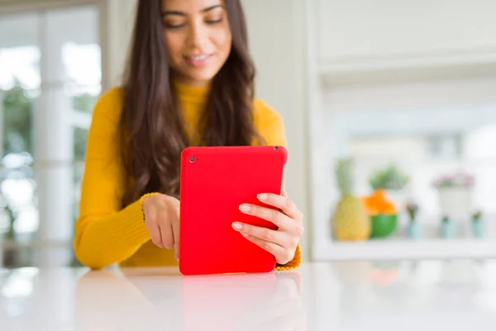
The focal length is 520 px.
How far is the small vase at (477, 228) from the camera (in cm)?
249.4
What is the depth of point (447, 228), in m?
2.52
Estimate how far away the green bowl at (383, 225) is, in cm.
250.6
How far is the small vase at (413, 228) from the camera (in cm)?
254.7
